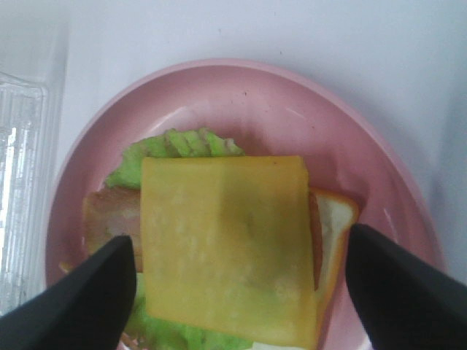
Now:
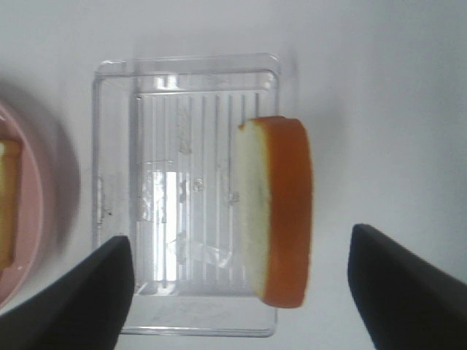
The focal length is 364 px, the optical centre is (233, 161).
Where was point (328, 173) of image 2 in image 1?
out of view
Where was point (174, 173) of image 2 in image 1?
out of view
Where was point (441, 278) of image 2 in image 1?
on the gripper
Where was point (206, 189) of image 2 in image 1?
out of view
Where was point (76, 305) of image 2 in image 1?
on the gripper
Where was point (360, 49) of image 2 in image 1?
out of view
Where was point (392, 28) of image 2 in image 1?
out of view
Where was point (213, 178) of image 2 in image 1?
out of view
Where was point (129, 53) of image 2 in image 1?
out of view
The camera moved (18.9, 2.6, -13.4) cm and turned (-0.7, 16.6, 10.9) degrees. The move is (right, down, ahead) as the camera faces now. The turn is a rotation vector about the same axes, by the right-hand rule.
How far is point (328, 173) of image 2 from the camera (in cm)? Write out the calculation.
In image 1: out of view, so can't triangulate
Estimated depth ≈ 29.1 cm
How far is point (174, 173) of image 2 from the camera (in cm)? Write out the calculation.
In image 1: out of view, so can't triangulate
Estimated depth ≈ 30.4 cm
